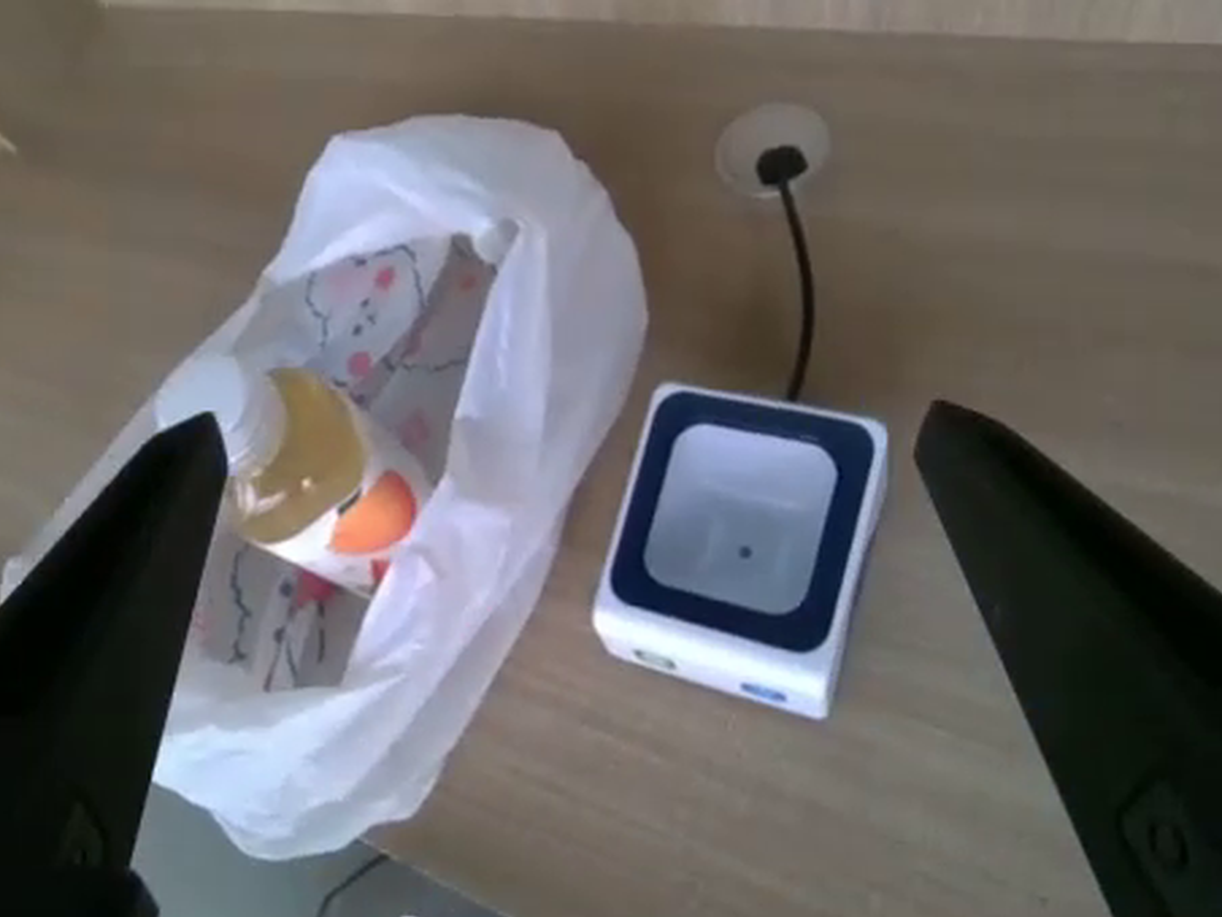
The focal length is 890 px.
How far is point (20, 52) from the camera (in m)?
0.665
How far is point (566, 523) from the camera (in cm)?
42.5
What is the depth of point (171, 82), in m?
0.655
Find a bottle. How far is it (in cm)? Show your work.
Location: (325, 482)
Opposite edges: (251, 542), (334, 389)
Span in the image = sqrt((334 - 251)**2 + (542 - 389)**2) = 174 px
True span ~ 6.4 cm
Depth = focal length * true span / span in the image = 890 * 6.4 / 174 = 32.7 cm
